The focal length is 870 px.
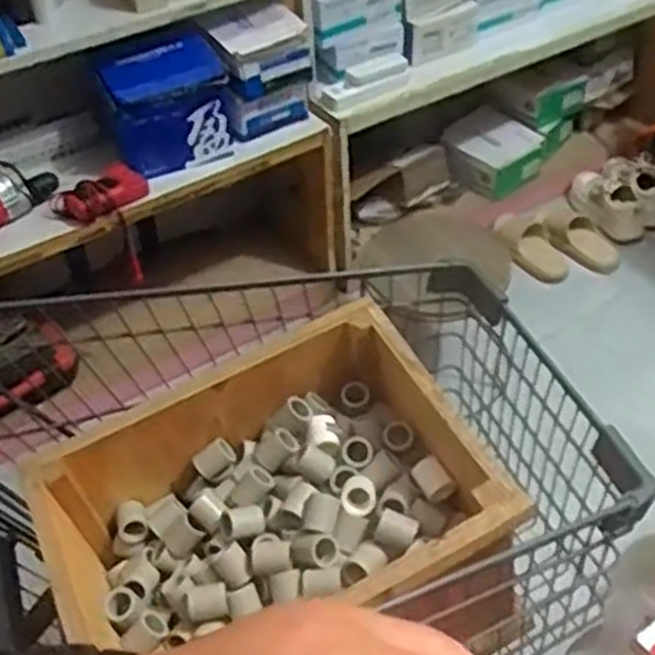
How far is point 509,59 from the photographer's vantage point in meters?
1.991

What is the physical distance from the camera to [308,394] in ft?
3.267

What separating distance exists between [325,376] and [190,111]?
2.416 ft

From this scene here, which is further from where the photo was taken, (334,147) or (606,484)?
(334,147)

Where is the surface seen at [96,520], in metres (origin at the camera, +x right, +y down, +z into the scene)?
(-0.247, 0.207, 0.931)

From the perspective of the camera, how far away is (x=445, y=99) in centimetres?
196.5

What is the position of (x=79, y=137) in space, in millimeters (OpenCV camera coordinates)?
(-475, -363, 1663)

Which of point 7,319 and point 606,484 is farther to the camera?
point 7,319

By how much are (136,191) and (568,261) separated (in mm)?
1085

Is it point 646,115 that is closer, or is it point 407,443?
point 407,443

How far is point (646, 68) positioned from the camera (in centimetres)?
236.1

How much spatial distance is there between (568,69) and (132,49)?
4.192 ft

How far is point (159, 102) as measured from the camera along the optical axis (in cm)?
151.7

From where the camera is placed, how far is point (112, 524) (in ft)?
3.162

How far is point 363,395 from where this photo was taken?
3.249ft

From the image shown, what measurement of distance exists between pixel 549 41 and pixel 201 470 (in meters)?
1.515

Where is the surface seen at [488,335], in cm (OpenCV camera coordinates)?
(18.9, 1.0, 102.4)

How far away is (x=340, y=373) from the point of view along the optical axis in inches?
39.77

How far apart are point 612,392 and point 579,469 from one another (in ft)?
3.383

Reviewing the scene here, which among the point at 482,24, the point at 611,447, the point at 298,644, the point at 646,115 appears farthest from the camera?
the point at 646,115

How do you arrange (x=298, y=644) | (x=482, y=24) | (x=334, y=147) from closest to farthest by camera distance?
(x=298, y=644) → (x=334, y=147) → (x=482, y=24)

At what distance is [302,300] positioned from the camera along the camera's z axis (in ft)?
3.166

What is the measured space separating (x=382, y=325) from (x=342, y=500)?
19.0cm
